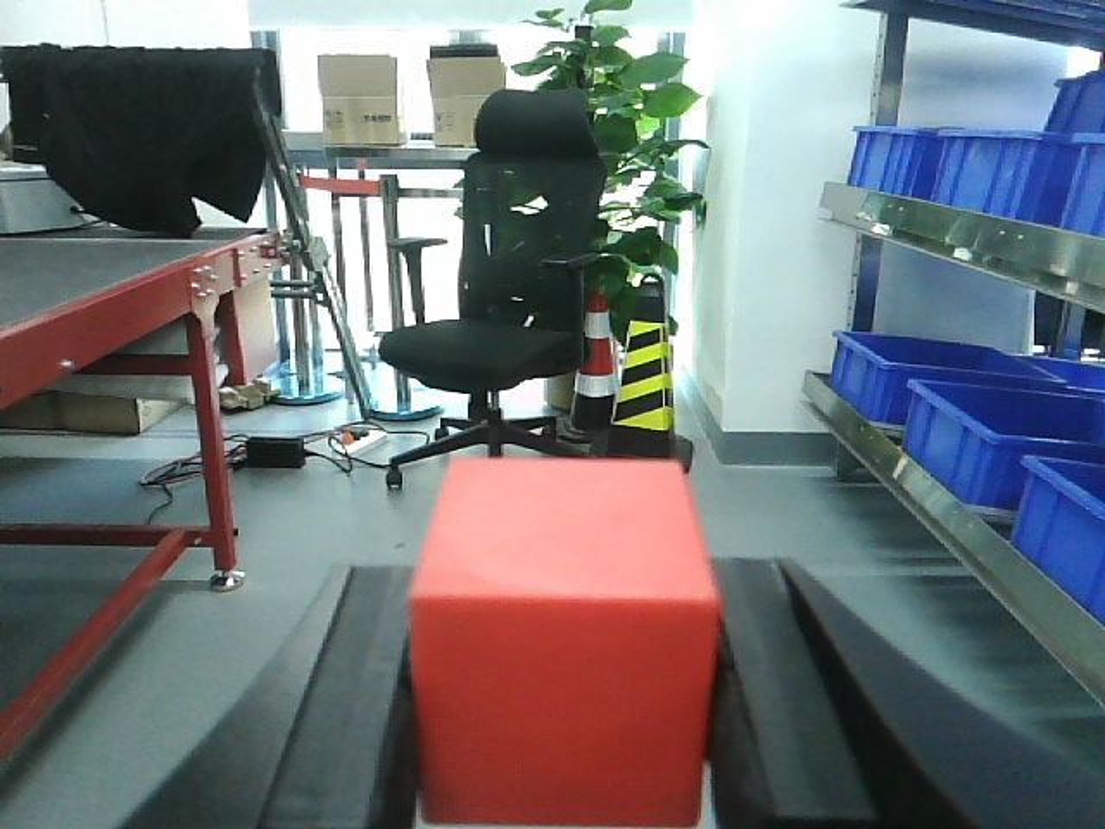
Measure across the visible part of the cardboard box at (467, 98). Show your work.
True span ≈ 29.5 cm
Endpoints: (467, 57), (467, 145)
Span in the image = 145 − 57 = 88 px
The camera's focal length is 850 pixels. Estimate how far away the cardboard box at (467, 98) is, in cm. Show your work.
Depth = focal length × true span ÷ span in the image = 850 × 29.5 ÷ 88 = 284.9 cm
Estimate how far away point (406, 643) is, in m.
0.091
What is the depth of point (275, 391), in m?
3.488
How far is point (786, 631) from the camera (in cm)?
9.7
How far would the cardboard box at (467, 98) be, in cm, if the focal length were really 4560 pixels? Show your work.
Depth = focal length × true span ÷ span in the image = 4560 × 29.5 ÷ 88 = 1528.6 cm
